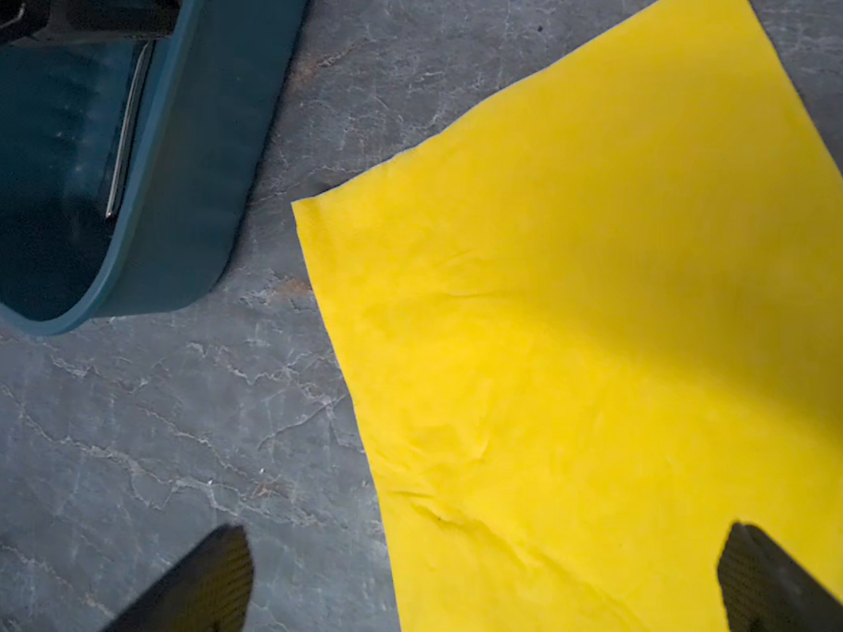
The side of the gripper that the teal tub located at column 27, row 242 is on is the left.
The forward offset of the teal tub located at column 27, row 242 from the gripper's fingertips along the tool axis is 19.8 cm.
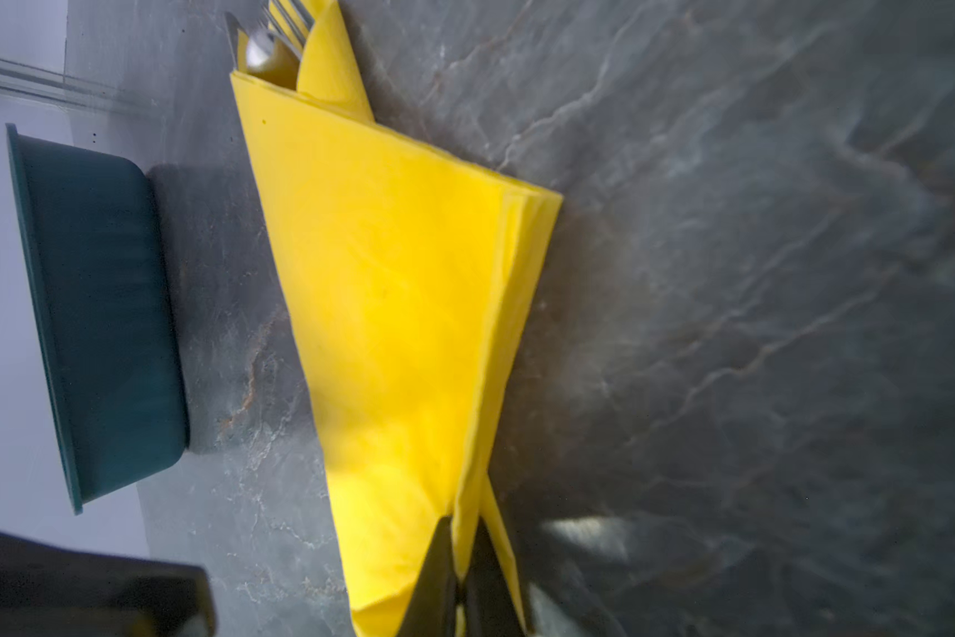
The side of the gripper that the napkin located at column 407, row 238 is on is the left.
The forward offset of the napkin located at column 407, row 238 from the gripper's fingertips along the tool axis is 3.1 cm.
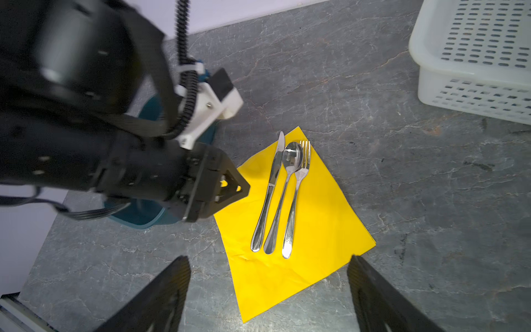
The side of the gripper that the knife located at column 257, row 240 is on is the left.
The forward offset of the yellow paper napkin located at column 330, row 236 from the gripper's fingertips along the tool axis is 12.0 cm.
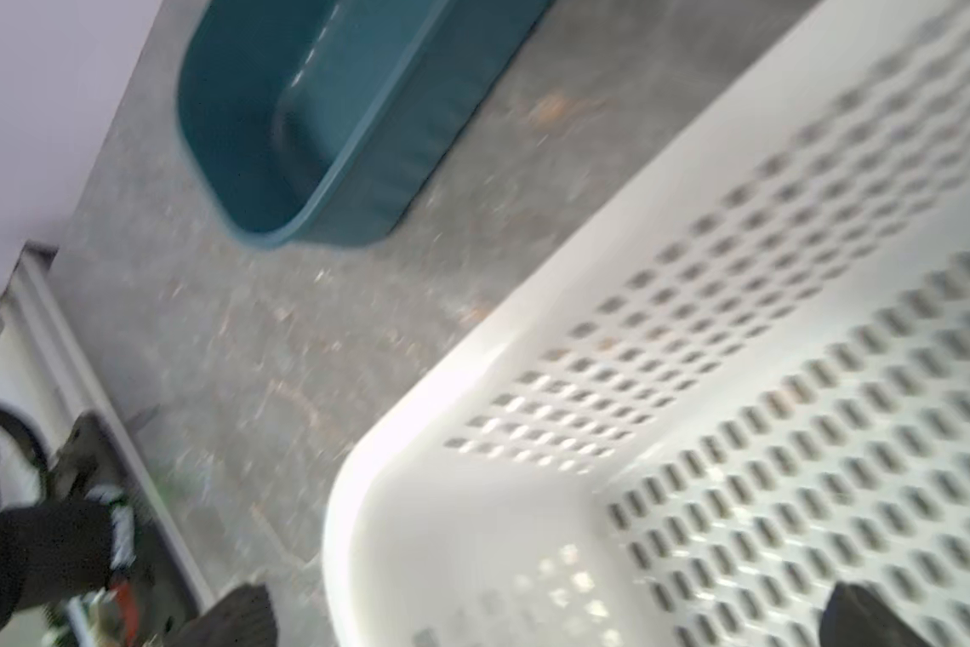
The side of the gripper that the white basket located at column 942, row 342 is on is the right.
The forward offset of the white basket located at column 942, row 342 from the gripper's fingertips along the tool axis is 10.3 cm.
